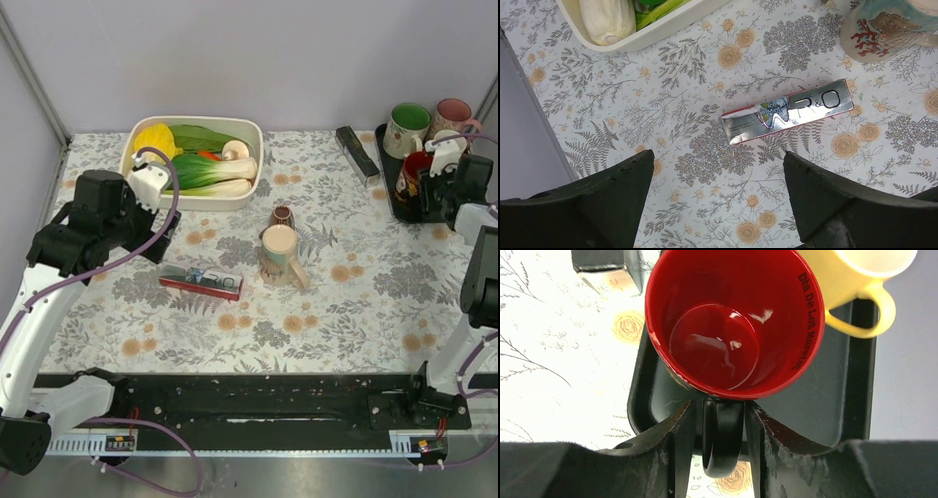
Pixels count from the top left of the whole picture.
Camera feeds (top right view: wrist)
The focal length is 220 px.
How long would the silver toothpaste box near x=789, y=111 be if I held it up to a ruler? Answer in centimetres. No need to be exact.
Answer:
18
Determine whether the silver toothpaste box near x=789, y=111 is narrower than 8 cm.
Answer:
yes
